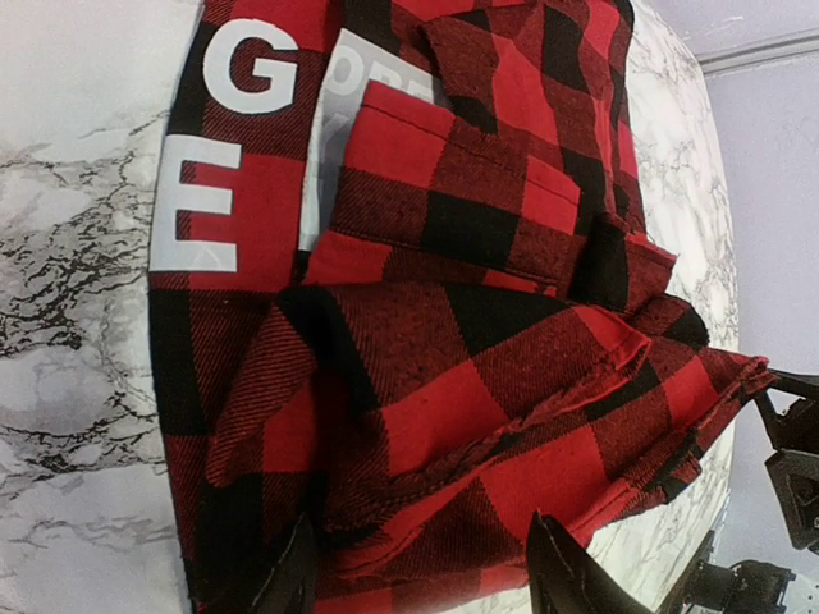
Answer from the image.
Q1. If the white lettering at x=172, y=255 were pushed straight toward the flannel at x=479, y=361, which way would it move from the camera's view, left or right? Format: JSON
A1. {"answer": "right"}

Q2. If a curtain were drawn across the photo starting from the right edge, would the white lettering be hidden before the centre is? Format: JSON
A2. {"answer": "no"}

